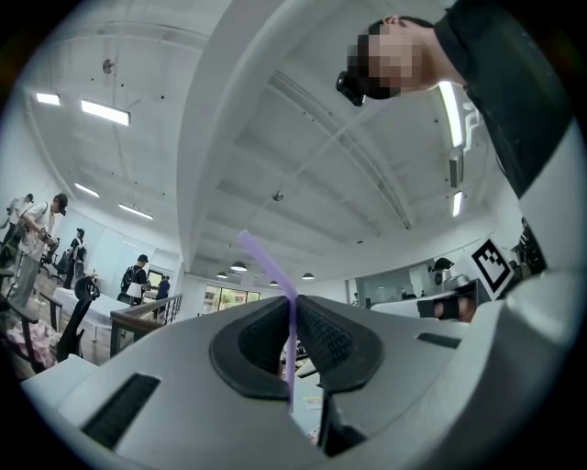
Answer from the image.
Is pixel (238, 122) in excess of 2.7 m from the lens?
no
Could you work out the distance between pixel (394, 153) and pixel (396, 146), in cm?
15.6 cm
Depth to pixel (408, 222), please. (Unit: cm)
375.4 cm
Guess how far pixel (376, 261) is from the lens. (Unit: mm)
4780 mm
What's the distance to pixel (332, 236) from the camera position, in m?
5.130 m
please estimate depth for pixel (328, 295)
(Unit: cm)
587.5 cm
